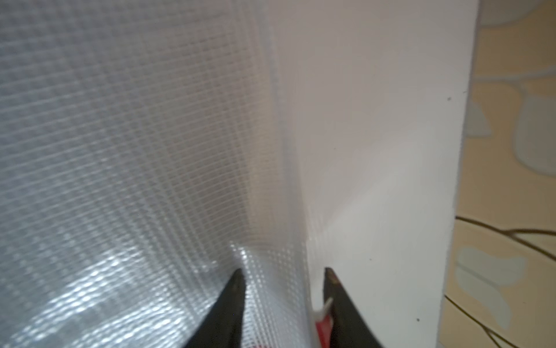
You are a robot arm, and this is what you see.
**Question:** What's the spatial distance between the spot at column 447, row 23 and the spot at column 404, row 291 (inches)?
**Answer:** 7.8in.

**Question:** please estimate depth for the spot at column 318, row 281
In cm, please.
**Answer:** 12.6cm.

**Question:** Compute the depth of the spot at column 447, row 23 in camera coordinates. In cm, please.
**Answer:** 12.3cm.

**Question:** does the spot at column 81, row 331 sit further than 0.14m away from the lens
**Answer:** No.

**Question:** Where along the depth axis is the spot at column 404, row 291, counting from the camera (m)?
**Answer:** 0.179m.

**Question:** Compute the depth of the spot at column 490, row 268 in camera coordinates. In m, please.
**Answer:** 0.198m.

